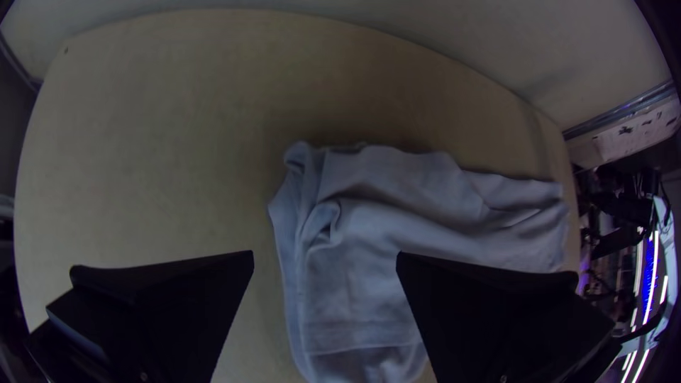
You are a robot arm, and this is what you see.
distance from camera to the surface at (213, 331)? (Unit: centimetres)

6.9

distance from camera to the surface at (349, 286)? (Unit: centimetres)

17.4

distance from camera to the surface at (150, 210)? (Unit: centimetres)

15.4

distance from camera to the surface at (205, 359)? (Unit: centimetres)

6.1

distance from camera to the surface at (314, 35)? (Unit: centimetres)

23.1

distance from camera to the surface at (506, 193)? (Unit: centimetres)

28.0

